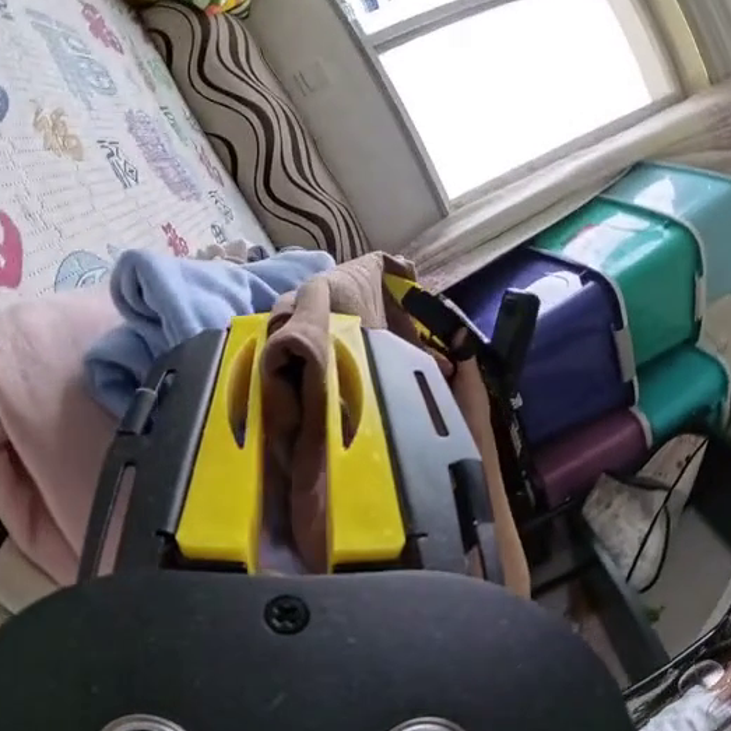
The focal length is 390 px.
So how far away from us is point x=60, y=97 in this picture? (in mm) 258mm.
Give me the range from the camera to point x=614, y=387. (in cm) 99.0cm.
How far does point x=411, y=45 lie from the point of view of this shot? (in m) 1.224m.
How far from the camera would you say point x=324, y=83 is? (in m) 1.095m.
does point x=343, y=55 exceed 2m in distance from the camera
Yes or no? No.
